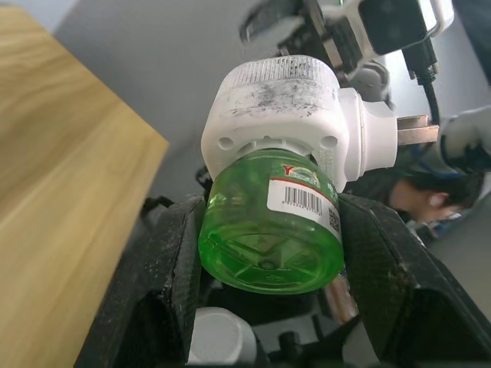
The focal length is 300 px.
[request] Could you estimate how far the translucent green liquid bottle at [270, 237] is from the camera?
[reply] 7.7 cm
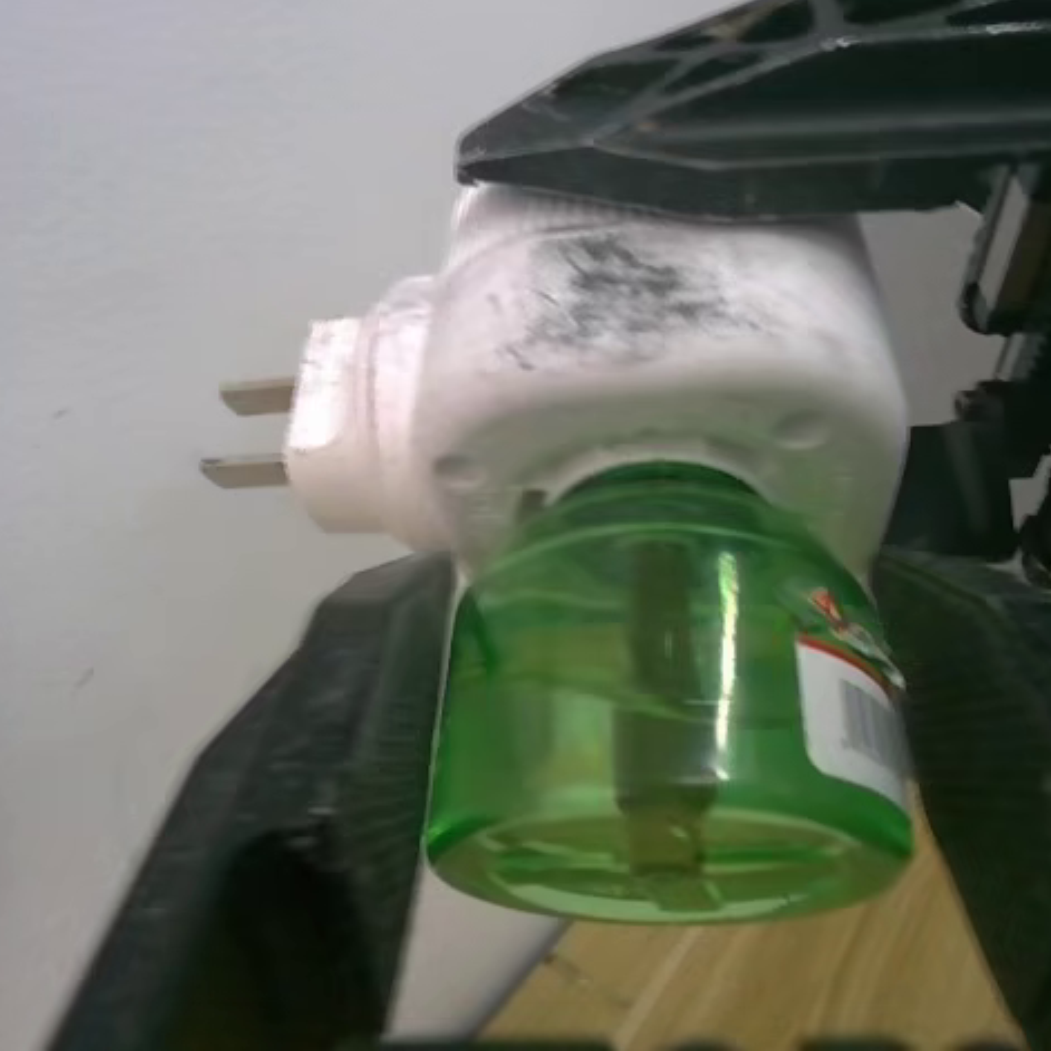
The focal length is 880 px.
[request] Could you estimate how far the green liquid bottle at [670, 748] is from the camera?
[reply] 6.6 cm
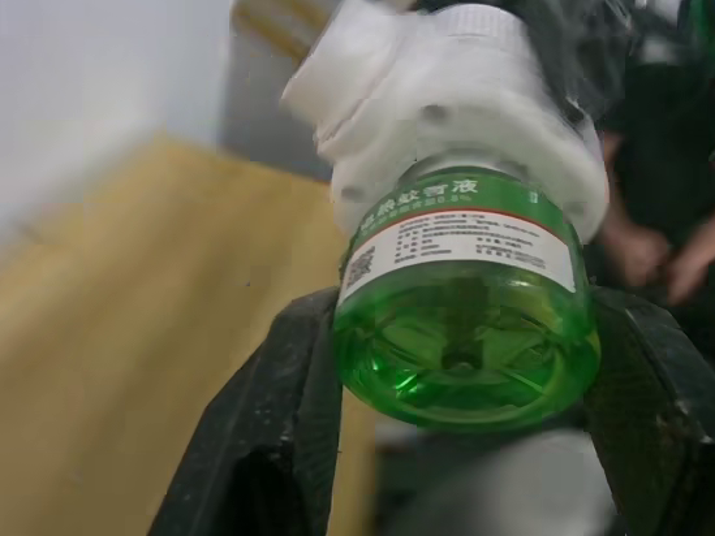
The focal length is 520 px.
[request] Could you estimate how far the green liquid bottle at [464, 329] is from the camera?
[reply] 7.4 cm
